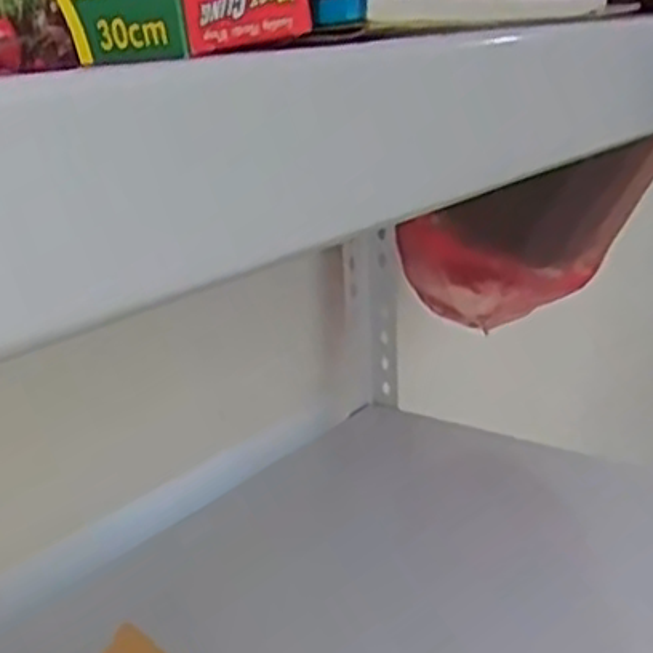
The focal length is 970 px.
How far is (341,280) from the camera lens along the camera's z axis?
2.893 feet

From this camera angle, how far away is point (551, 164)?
78.5 cm

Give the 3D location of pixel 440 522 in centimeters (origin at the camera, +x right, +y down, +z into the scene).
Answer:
(9.9, 17.1, 84.0)

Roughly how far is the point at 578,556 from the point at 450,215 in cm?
31.2

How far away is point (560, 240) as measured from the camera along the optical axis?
2.708 ft

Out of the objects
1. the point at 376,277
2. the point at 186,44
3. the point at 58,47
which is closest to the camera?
the point at 186,44

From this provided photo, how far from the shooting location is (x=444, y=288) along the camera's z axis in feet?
2.79

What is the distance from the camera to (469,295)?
841 millimetres

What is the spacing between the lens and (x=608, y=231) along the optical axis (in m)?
0.84

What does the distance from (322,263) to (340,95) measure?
155 mm

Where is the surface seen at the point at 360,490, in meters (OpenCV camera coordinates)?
(0.030, 0.145, 0.848)

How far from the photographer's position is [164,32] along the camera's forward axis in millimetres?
271

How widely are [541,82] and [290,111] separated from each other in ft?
0.63

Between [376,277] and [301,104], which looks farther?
[376,277]

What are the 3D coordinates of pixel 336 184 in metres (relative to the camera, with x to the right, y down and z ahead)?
(0.008, -0.122, 0.856)

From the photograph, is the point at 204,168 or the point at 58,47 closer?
the point at 58,47

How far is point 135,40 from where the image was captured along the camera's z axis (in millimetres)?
278

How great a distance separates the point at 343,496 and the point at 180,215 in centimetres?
30.1

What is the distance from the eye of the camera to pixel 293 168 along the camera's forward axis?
83.7 centimetres

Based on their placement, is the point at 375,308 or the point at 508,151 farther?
the point at 375,308

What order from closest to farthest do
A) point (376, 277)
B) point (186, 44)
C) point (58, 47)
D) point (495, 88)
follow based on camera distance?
point (186, 44), point (58, 47), point (495, 88), point (376, 277)

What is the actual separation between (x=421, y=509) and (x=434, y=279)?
0.20 metres

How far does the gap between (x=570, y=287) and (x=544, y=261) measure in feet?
0.14
